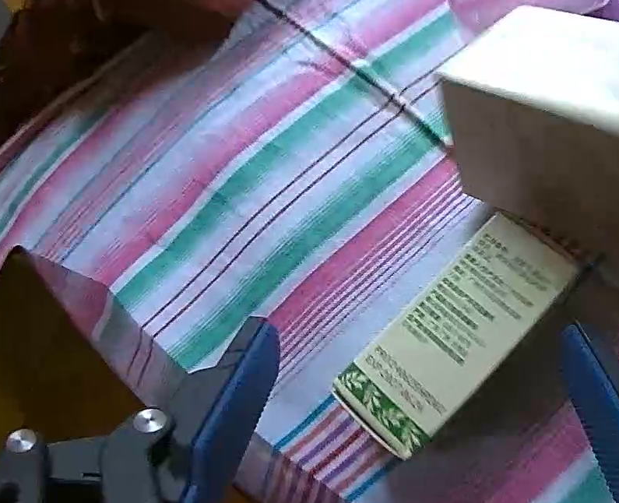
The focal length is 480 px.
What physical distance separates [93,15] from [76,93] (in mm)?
59

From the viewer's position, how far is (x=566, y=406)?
122 mm

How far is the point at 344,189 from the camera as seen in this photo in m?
0.179

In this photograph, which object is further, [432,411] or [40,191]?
[40,191]

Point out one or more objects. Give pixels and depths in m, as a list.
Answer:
- small green-and-cream carton (458, 337): 0.127 m

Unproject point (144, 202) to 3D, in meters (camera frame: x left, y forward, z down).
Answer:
(0.080, 0.219, -0.021)

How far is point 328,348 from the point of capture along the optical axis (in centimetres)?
15.9

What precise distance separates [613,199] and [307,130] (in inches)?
5.03

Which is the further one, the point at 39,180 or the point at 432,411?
the point at 39,180

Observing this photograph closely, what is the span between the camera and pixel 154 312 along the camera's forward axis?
0.639 feet

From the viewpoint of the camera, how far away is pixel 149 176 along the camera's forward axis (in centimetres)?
22.5

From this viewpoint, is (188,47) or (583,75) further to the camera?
(188,47)

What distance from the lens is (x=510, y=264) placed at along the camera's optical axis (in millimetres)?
129

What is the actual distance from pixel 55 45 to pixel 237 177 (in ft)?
0.599

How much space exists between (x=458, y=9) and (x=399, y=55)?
1.45 inches

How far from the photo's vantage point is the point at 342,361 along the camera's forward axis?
0.155 metres

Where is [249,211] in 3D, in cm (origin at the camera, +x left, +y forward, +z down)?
(2.4, 19.2, -1.6)

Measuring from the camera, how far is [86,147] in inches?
10.17
